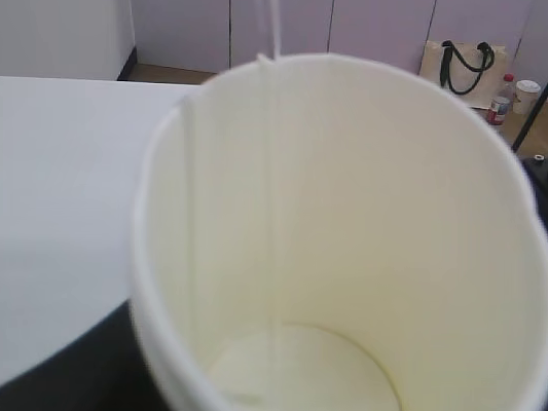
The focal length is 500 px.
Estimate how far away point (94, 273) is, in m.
0.285
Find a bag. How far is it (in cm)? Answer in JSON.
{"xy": [467, 69], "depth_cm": 218.1}
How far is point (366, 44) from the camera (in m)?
2.094
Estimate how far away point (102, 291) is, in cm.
27.5
